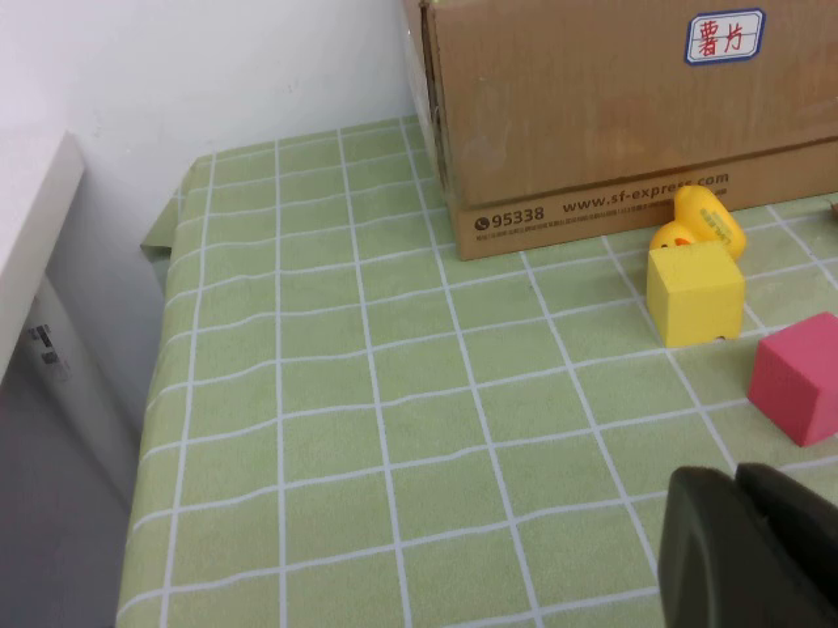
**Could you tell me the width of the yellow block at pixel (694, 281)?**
about 2.0 inches

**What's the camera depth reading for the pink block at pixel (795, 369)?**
about 13.5 inches

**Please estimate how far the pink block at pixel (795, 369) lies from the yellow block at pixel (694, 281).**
about 2.7 inches

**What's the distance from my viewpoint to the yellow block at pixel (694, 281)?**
about 15.5 inches

